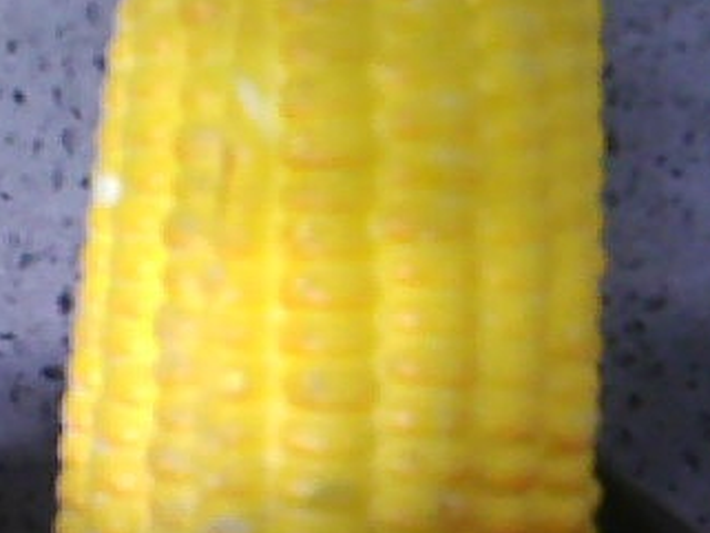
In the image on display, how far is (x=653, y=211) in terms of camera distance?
13.9 centimetres

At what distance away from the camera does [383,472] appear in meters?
0.085

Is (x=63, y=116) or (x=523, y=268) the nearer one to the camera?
(x=523, y=268)

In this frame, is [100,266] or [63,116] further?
[63,116]

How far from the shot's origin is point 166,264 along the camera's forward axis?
0.088m

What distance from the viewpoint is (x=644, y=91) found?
139 mm

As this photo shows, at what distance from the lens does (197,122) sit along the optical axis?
0.290 feet

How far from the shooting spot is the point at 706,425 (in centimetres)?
14.0

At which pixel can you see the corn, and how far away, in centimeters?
(332, 319), 8.5 centimeters

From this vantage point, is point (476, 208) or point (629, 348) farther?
point (629, 348)

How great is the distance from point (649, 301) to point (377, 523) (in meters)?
0.066

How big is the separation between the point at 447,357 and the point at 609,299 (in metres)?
0.056

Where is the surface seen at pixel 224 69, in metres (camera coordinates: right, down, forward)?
(-0.011, -0.016, 0.088)

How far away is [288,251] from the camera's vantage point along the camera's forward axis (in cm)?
8.5

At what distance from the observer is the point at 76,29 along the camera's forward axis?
0.129 metres

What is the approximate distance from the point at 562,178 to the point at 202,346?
0.033m

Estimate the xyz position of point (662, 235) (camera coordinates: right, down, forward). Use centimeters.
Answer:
(3.7, -0.4, 14.0)
